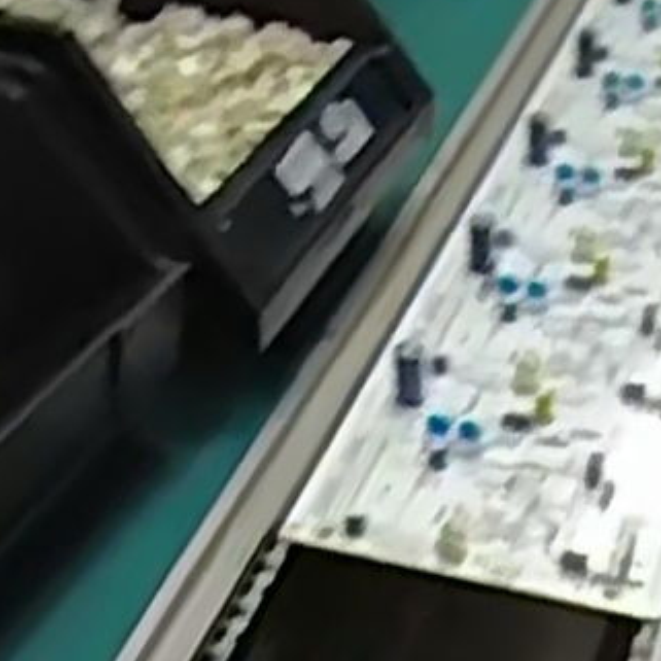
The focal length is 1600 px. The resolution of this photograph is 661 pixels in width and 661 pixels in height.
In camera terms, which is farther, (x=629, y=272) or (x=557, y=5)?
(x=557, y=5)

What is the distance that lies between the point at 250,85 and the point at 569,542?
0.198 m

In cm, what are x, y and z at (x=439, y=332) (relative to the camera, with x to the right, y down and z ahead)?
(3.8, 0.1, 55.7)

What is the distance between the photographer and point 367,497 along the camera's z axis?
48.4 cm

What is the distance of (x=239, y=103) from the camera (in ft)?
1.795

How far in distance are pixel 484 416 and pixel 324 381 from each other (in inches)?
2.10

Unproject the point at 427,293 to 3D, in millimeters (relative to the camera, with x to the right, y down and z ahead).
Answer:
(35, -13, 578)

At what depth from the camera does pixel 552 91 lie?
68.8 cm

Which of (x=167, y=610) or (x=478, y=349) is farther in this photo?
(x=478, y=349)

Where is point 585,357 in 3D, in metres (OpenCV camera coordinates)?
(0.086, 0.009, 0.542)

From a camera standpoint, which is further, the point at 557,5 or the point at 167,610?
the point at 557,5

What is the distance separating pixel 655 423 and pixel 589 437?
22 millimetres

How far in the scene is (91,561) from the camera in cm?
47.5

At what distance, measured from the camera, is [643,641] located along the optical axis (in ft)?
1.419

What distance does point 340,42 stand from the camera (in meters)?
0.580

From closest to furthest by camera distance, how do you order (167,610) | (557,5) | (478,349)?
1. (167,610)
2. (478,349)
3. (557,5)

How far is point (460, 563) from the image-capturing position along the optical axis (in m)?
0.459

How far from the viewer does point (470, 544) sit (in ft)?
1.524

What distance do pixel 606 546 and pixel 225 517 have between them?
0.359 feet

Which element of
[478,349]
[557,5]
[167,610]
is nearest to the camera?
[167,610]

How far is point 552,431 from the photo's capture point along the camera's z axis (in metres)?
0.509

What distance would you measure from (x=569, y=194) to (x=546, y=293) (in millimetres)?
75

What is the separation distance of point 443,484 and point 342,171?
0.375ft
